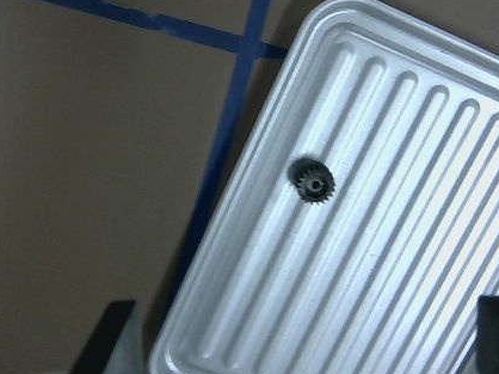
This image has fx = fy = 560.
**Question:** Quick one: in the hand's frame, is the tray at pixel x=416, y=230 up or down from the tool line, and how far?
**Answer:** The up/down offset of the tray at pixel x=416, y=230 from the tool axis, in the gripper's own frame, is 32mm down.

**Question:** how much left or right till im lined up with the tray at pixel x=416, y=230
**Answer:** For the tray at pixel x=416, y=230: 78mm to the right.

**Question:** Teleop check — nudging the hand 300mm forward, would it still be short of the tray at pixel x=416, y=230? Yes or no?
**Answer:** no

